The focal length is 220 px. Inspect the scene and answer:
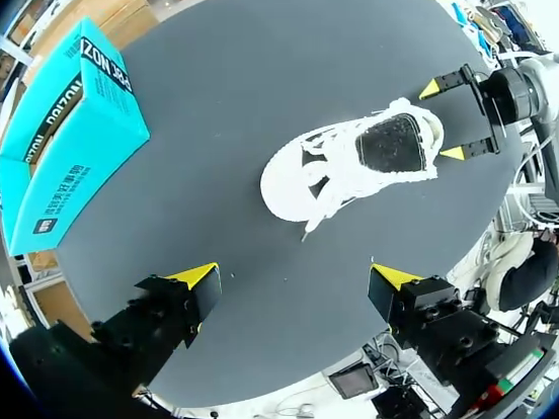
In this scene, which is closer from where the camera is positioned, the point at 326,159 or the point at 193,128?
the point at 326,159

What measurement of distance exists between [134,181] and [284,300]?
0.902 feet

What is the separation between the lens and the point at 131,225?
0.875ft

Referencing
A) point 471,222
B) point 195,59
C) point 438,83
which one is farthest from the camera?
point 471,222

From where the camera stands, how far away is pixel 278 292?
0.911 feet

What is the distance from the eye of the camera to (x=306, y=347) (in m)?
0.285

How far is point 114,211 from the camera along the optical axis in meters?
0.265

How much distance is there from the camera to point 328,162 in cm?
20.1

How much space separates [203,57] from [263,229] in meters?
0.279

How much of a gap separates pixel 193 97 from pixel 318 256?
0.283 metres

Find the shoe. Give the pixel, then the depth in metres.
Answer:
(353, 162), 0.191 metres

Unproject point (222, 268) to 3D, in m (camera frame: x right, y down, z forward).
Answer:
(-0.077, 0.080, 0.274)

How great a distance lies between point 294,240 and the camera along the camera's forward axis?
27.4cm

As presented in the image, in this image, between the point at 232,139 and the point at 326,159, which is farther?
the point at 232,139

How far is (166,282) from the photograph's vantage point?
7.8 centimetres

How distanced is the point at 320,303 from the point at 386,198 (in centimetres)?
17.5

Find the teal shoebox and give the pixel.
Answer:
[67, 142]

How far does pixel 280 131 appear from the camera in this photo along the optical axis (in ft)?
0.875

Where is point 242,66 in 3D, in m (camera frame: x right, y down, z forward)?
(-0.058, -0.208, 0.260)
